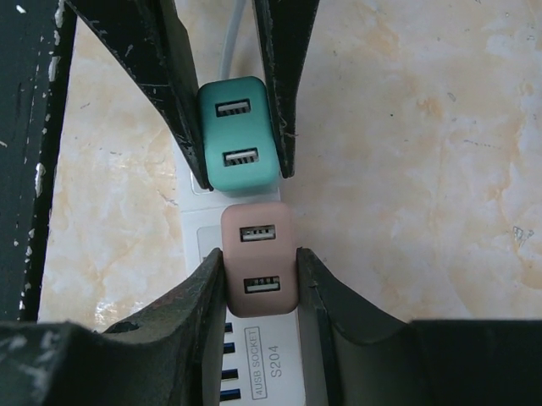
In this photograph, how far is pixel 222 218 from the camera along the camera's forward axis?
130 mm

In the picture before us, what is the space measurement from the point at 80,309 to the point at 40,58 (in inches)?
5.66

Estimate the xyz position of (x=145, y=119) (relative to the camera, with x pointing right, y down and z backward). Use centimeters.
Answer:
(-7.1, -4.7, -20.8)

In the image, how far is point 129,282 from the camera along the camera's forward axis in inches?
8.01

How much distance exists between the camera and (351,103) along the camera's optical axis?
0.208 m

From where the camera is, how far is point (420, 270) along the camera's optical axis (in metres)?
0.203

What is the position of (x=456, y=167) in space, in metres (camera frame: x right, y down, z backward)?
(0.105, -0.020, -0.205)

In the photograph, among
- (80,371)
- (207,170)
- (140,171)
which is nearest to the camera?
(80,371)

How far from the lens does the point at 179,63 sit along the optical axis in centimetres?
11.3

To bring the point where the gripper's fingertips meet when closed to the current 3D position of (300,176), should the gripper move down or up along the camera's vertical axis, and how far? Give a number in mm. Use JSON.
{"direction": "up", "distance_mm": 36}

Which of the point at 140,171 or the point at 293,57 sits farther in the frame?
the point at 140,171

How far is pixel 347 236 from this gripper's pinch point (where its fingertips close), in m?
0.071

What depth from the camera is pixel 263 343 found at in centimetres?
17.2

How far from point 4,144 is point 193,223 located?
120mm

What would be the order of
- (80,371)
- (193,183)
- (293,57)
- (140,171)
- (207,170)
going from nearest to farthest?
1. (80,371)
2. (293,57)
3. (207,170)
4. (193,183)
5. (140,171)

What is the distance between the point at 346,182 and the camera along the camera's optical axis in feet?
0.674

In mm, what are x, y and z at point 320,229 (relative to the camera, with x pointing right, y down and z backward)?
(28, 15, -204)

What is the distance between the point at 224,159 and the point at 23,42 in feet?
0.545

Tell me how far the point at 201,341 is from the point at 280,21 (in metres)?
0.081

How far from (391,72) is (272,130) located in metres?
0.115

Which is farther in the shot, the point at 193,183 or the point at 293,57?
the point at 193,183

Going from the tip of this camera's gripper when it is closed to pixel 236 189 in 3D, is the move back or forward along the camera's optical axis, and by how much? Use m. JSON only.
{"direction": "back", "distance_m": 0.019}

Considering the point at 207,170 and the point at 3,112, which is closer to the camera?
the point at 207,170

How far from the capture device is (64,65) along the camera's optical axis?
210 mm

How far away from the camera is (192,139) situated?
12.5 cm

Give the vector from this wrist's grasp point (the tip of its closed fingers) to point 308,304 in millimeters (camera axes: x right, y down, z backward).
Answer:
(12, 6, 49)

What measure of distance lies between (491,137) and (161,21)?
0.189 m
